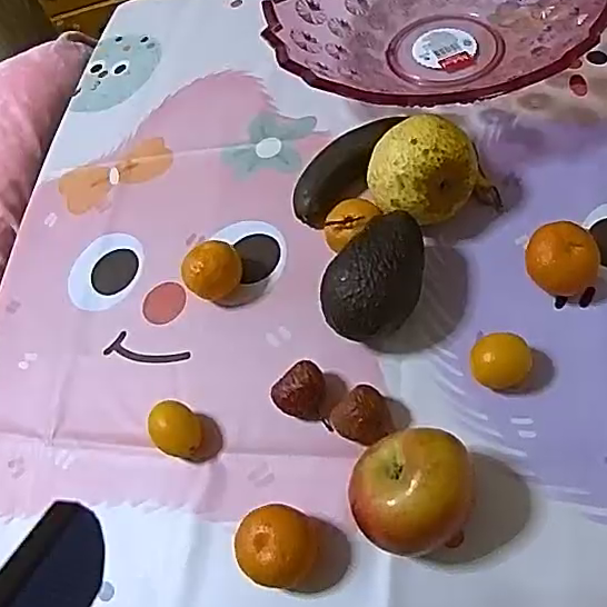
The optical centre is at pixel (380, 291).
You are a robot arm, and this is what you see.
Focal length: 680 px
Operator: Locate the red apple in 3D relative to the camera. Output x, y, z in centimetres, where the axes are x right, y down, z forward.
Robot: [1.2, 8.0, 31.9]
